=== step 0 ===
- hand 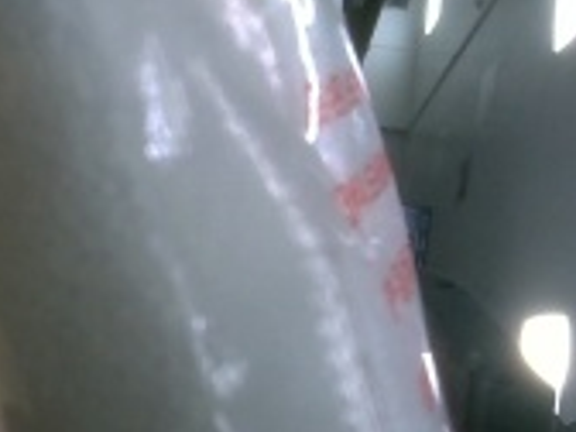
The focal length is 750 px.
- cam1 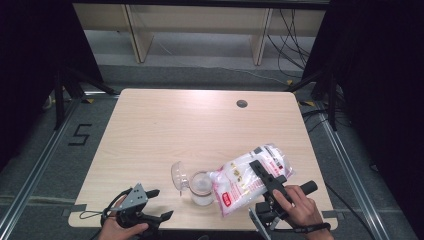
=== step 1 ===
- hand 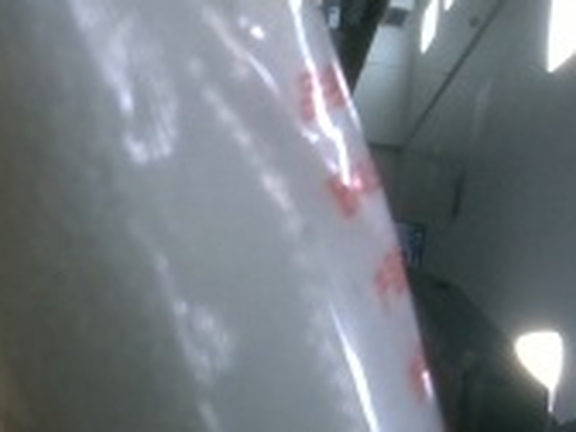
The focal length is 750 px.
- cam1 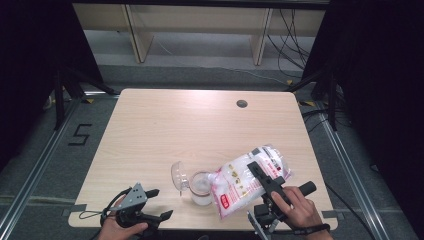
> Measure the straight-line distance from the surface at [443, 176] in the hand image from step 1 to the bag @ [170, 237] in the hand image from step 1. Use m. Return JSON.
{"result_m": 3.83}
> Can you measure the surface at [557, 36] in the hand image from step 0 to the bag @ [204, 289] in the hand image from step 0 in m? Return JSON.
{"result_m": 3.70}
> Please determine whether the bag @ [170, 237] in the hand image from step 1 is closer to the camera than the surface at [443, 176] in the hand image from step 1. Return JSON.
{"result": true}
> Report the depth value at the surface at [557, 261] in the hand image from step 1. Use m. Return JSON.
{"result_m": 3.22}
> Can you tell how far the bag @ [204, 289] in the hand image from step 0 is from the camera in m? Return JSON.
{"result_m": 0.05}
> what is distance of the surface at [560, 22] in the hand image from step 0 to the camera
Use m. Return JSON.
{"result_m": 3.46}
